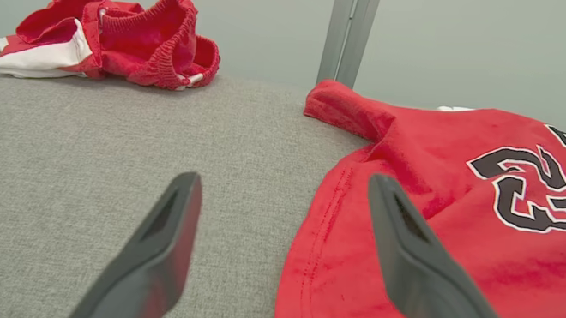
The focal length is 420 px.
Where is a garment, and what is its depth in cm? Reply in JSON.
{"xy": [90, 38], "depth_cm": 36.9}
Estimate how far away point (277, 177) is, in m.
0.305
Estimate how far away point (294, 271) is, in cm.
22.3
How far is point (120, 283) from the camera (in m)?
0.071
